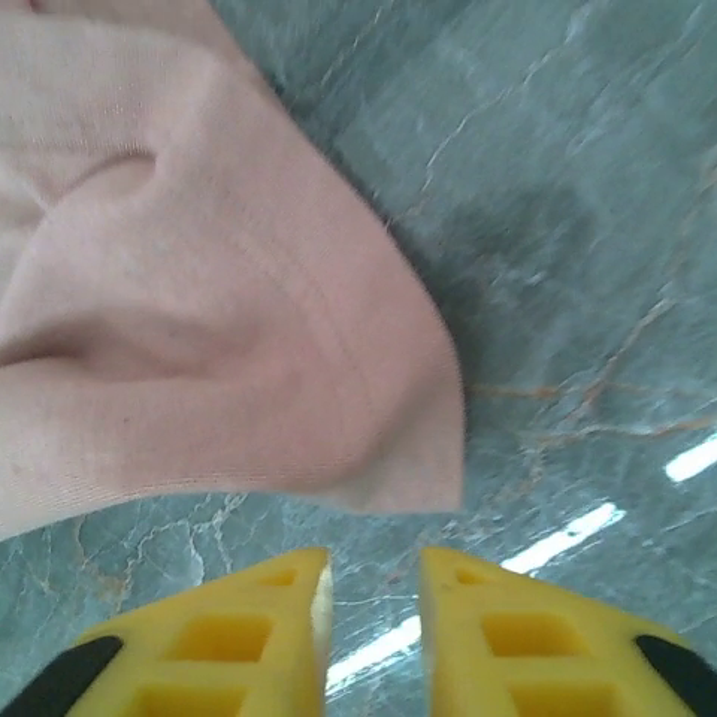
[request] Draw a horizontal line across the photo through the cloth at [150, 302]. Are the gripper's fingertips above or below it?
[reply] Below.
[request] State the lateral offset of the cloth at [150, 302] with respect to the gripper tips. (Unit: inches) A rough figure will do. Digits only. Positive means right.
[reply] -2
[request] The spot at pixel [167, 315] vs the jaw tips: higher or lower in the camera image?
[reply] Higher.
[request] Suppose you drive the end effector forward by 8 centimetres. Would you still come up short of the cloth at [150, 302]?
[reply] No.
